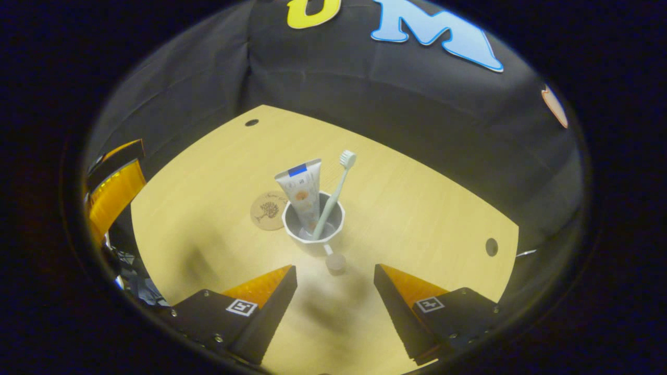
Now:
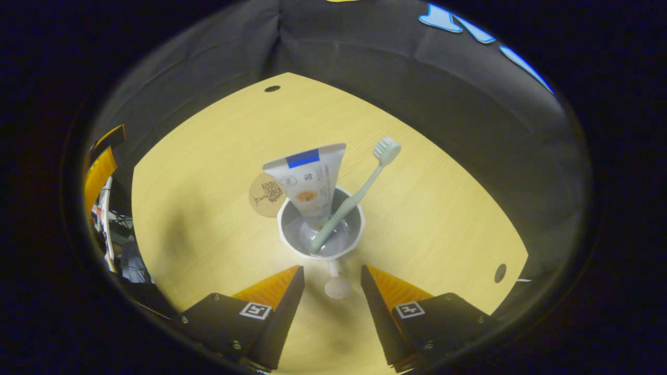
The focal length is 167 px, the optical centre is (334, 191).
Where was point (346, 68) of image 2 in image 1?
[313, 96]
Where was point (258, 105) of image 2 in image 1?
[242, 140]
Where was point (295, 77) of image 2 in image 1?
[270, 109]
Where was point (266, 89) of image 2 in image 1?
[246, 124]
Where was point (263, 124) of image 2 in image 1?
[250, 156]
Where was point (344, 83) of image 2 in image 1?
[313, 110]
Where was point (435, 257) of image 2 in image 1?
[417, 241]
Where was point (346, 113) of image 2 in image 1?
[318, 138]
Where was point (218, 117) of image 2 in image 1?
[208, 153]
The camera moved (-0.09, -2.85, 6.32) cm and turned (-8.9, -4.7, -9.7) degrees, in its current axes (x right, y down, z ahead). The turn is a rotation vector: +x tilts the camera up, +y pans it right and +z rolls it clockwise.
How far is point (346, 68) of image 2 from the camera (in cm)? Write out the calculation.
Same point in image 1: (313, 96)
Lens distortion: too large to triangulate
Depth by eye ≈ 45.8 cm
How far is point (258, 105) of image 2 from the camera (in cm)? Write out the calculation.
Same point in image 1: (242, 140)
Lens distortion: too large to triangulate
Depth by eye ≈ 39.7 cm
